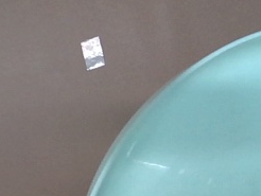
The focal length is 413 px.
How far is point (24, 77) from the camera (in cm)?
48.1
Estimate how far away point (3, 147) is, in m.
0.525
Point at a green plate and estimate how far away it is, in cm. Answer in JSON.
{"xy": [258, 195], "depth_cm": 17.5}
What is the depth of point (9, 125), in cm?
51.2
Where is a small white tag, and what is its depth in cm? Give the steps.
Position in the image: (94, 53)
Edges: (89, 39), (97, 68)
Size in pixels = sqrt((97 - 89)**2 + (68 - 39)**2) = 30 px
Physical size ~ 3.0 cm
Distance = focal length * physical size / size in pixels = 413 * 3.0 / 30 = 41.3 cm
